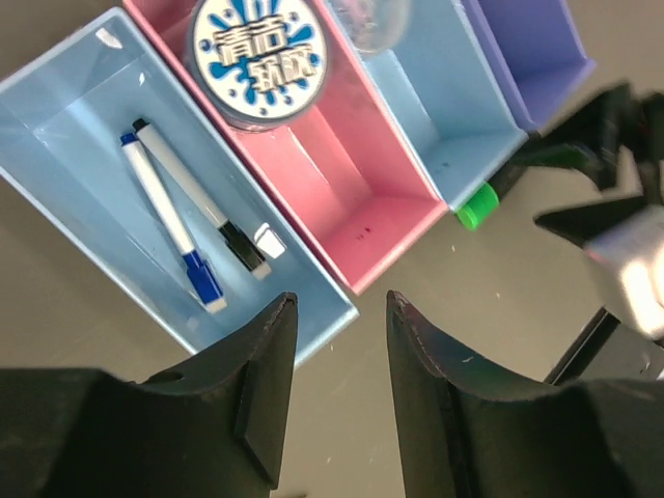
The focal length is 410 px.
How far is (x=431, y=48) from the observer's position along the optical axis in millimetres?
254

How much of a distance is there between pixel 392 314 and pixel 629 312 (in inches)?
4.56

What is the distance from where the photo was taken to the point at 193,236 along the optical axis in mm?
243

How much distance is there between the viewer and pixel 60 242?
218mm

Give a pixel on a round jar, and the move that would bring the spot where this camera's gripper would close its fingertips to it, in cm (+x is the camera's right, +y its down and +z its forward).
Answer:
[253, 52], offset (-3.8, -10.6, 2.8)

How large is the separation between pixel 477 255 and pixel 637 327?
7.18 inches

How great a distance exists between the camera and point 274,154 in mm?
258

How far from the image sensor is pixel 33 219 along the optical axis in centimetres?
21.2

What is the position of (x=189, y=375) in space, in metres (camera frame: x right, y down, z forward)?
(-0.028, 0.024, 0.076)

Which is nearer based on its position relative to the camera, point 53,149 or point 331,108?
point 53,149

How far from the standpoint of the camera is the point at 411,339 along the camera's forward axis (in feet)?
0.32

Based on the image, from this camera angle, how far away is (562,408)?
3.5 centimetres

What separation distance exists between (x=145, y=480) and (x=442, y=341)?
0.227ft

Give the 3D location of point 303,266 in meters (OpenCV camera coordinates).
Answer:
(-0.022, 0.011, 0.267)

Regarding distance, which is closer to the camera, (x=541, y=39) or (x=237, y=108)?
(x=237, y=108)

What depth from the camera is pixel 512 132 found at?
0.25m

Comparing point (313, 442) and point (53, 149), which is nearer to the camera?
point (53, 149)

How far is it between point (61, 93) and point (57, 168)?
0.04 meters
